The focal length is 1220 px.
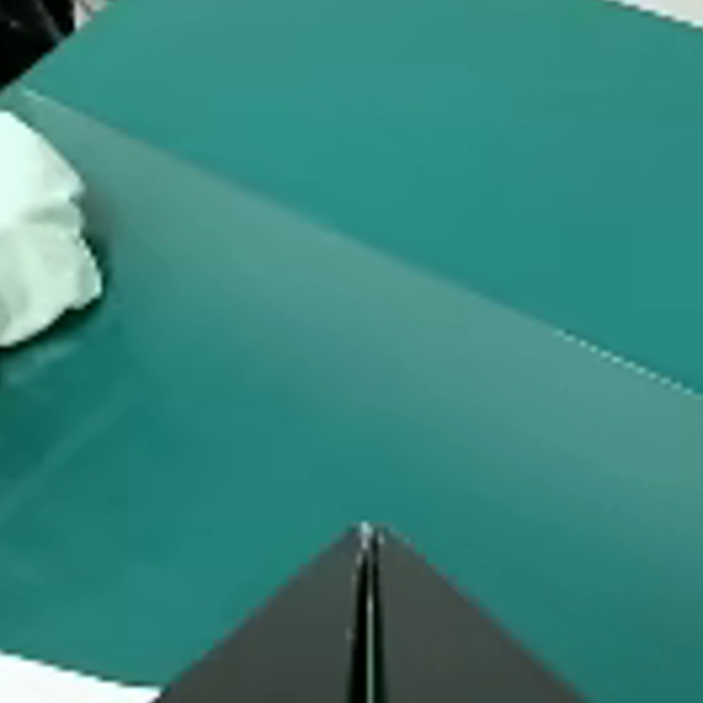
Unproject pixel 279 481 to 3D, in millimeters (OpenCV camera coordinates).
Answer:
(-47, 85, 792)

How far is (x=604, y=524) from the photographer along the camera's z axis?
29.22 inches

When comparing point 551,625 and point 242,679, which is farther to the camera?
point 551,625

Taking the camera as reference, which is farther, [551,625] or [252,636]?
[551,625]

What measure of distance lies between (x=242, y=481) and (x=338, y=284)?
177 millimetres

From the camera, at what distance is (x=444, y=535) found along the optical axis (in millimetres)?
751

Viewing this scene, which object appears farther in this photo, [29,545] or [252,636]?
[29,545]

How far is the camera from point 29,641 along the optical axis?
741mm

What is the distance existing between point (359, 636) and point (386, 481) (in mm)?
644

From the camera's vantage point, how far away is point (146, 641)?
731 mm

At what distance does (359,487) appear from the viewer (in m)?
0.782

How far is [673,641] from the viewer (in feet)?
2.265

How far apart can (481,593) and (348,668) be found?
23.81 inches

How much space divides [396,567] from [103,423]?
0.713 metres

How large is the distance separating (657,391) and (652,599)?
150 mm

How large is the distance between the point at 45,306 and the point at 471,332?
1.053ft

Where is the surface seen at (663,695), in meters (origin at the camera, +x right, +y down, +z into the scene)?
(0.170, 0.188, 0.672)

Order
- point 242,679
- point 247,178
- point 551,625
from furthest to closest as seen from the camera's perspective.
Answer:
point 247,178
point 551,625
point 242,679

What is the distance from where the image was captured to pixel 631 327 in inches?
32.77

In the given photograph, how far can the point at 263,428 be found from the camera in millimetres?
821

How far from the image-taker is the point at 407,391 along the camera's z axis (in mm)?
825

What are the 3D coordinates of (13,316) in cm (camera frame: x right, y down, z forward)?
(-25.5, -2.6, 91.0)

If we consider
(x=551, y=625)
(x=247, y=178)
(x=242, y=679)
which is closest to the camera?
(x=242, y=679)
